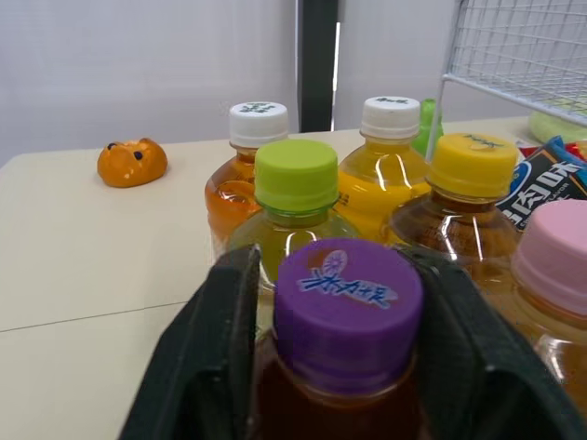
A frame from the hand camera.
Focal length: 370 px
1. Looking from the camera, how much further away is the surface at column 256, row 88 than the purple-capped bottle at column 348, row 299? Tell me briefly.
My estimate is 65.1 centimetres.
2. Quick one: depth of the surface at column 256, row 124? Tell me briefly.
18.4 centimetres from the camera.
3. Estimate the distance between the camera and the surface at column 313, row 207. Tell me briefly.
Roughly 11.9 centimetres.
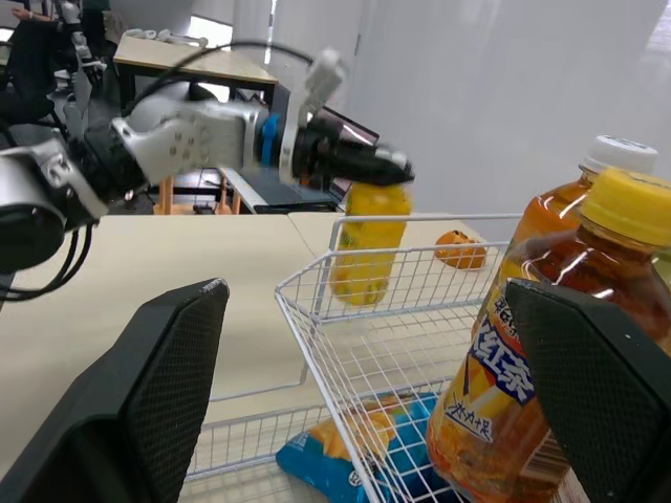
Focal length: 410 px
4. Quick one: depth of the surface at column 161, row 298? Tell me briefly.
8.0 centimetres from the camera.
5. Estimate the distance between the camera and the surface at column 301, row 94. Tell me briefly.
Roughly 34.0 centimetres.
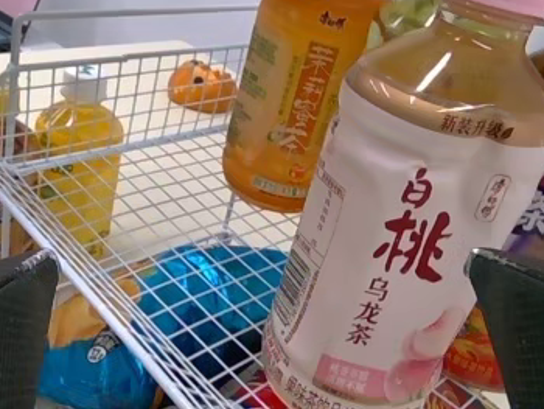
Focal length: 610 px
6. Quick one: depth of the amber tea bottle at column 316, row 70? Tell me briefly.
29.1 centimetres from the camera.
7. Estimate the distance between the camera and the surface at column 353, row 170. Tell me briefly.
Roughly 18.0 centimetres.
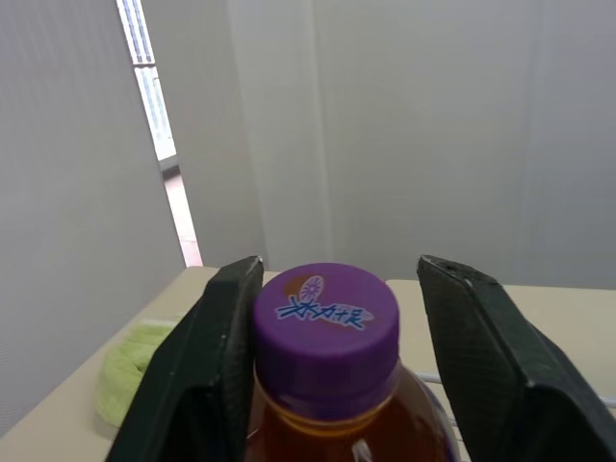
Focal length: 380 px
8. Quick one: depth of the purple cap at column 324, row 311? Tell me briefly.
7.3 centimetres from the camera.
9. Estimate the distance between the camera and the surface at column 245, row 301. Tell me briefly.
Roughly 7.6 centimetres.
